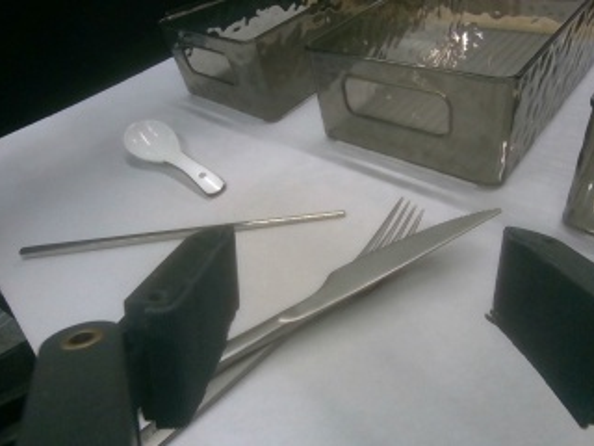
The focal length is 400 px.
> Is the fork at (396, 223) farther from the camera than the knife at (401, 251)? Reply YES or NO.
YES
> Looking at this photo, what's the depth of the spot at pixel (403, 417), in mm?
170 millimeters
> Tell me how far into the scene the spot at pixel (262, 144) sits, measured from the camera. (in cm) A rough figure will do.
36 centimeters
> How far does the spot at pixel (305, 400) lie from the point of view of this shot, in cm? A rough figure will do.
19 centimeters
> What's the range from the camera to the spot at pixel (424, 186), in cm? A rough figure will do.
27 centimeters
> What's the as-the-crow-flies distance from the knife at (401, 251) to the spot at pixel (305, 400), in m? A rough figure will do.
0.09 meters
